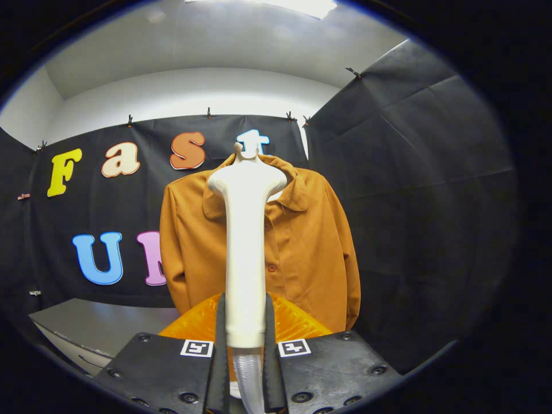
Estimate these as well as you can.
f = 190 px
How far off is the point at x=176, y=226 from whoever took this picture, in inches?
The depth is 13.5in.

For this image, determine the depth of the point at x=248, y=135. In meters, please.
It's 1.101m away.

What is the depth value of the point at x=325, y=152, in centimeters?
110.3cm.

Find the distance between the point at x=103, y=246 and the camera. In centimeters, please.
Depth: 61.1cm.

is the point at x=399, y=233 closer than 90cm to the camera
yes

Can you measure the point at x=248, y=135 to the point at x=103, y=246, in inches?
It's about 43.7in.

